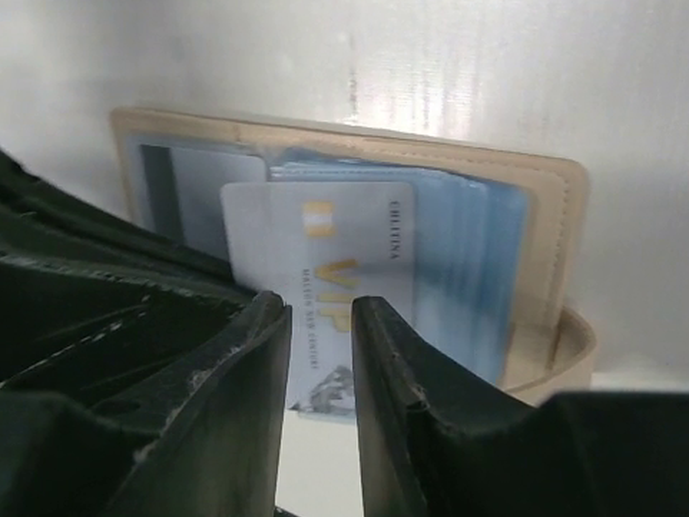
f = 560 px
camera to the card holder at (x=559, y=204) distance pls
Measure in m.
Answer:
Approx. 0.142 meters.
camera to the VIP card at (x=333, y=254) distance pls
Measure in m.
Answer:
Approx. 0.169 meters.
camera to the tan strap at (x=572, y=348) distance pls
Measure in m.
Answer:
Approx. 0.154 meters.
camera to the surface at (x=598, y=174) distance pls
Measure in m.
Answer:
Approx. 0.136 meters.
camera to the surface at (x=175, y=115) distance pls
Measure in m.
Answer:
Approx. 0.188 meters.
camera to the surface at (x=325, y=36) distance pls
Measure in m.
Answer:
Approx. 0.153 meters.
